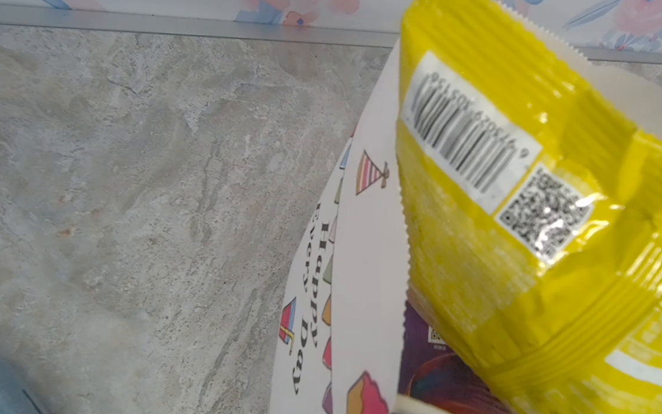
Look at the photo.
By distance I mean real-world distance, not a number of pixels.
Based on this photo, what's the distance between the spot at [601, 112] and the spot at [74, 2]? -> around 521 mm
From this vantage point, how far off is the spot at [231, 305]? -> around 351 mm
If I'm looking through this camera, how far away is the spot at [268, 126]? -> around 418 mm
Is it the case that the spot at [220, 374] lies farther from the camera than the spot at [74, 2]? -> no
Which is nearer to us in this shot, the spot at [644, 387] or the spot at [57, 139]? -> the spot at [644, 387]
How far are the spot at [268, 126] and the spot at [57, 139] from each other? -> around 176 mm
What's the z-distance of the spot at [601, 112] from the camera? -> around 69 mm
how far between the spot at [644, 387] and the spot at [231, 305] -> around 315 mm
